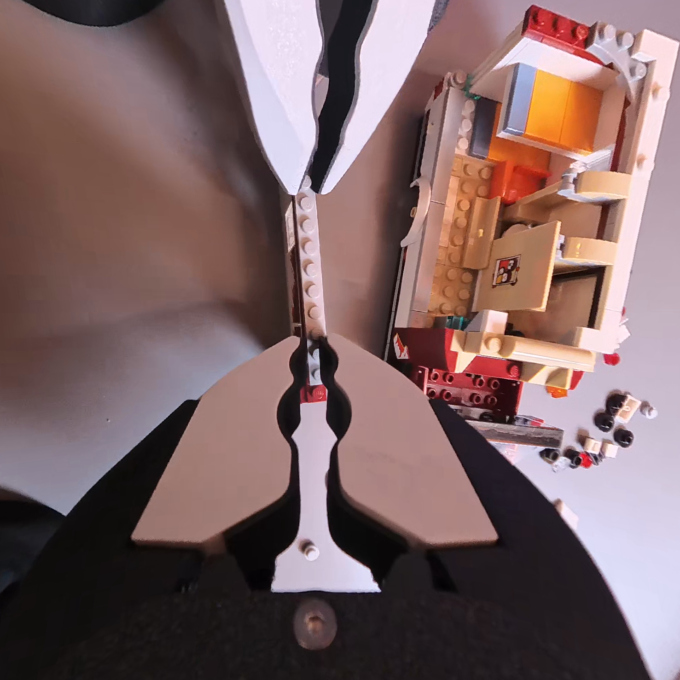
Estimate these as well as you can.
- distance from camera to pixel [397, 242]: 19.6 centimetres
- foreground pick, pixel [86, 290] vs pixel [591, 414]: pixel [86, 290]
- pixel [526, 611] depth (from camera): 5.4 centimetres
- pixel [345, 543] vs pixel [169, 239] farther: pixel [169, 239]
